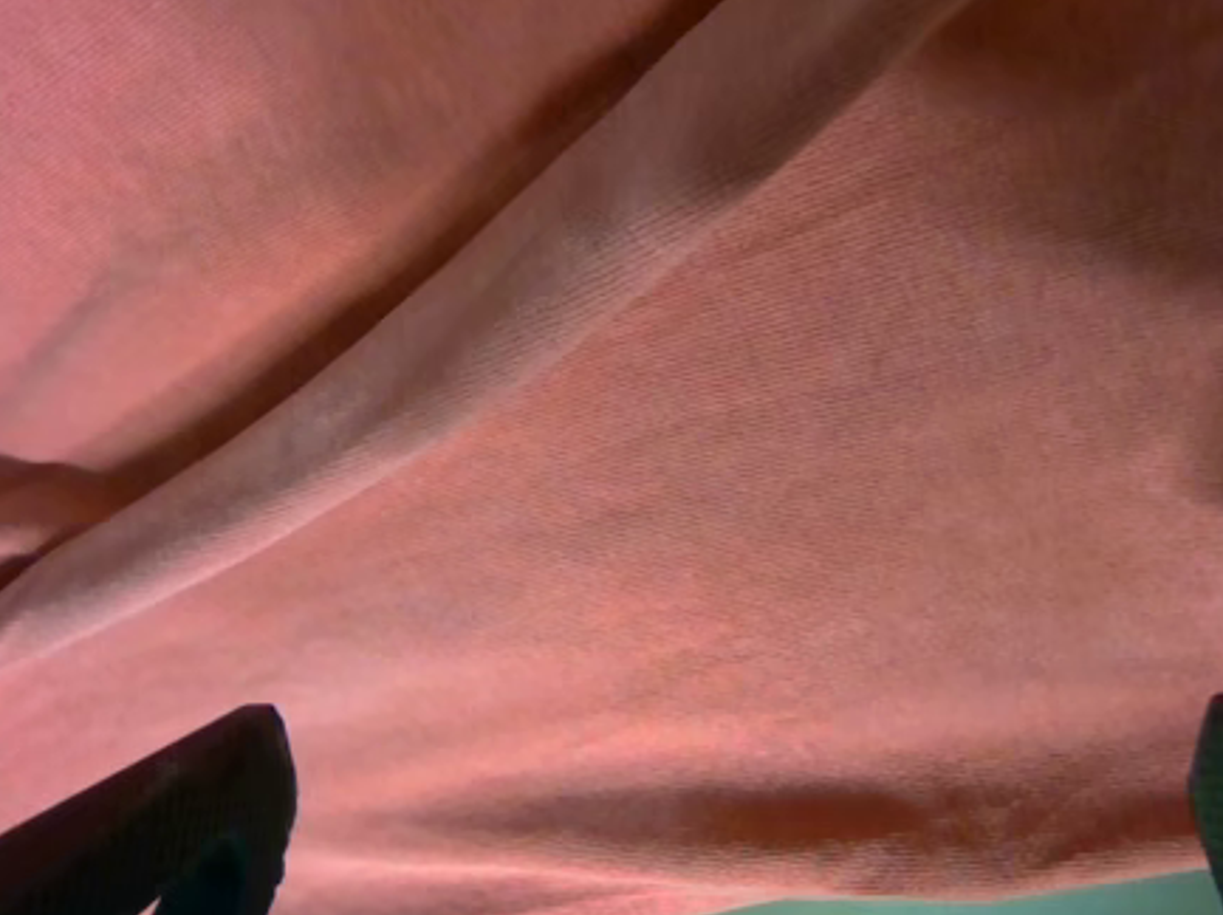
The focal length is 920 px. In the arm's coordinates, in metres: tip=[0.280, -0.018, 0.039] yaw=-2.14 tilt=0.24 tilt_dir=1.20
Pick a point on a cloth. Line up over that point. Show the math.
Cloth: at (721, 374)
Where the gripper would land: (816, 513)
Offset right in the image ≈ -0.015 m
Offset up in the image ≈ 0.021 m
Image right, in the arm's axes = (cos(yaw), sin(yaw)) = (cos(-2.14), sin(-2.14)) = (-0.539, -0.842)
Image up, in the arm's axes = (-sin(yaw), cos(yaw)) = (0.842, -0.539)
Move = offset right * image right + offset up * image up = -0.015 * (-0.539, -0.842) + 0.021 * (0.842, -0.539) = (0.026, 0.001) m
Goal = tip + move = (0.280, -0.018) + (0.026, 0.001) = (0.306, -0.017) m
Length of the move = sqrt(0.026^2 + 0.001^2) = 0.026 m
Already lined up (within 0.02 m)? 0.026 >= 0.02, so no
